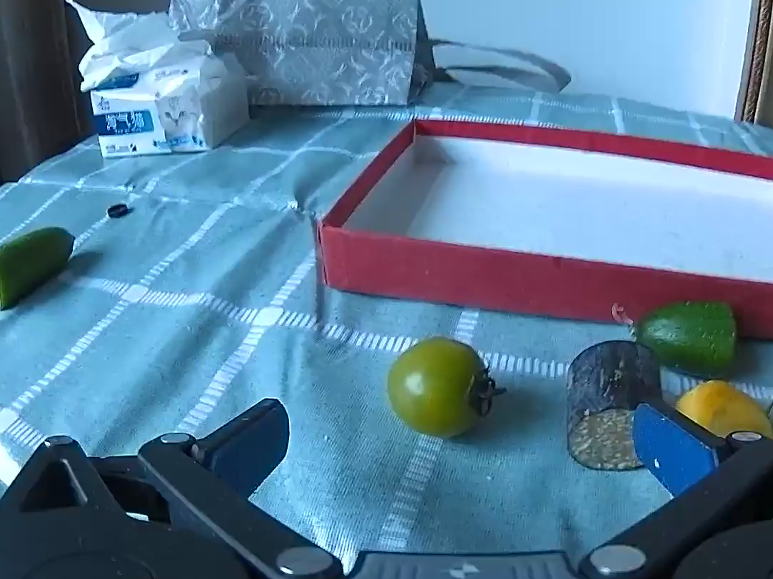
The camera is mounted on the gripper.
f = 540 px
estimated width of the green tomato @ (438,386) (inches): 1.4
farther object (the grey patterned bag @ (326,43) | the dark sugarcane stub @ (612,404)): grey patterned bag
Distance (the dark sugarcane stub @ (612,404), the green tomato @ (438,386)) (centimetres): 5.6
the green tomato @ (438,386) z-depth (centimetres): 17.1
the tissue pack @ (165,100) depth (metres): 0.392
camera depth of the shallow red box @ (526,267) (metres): 0.228
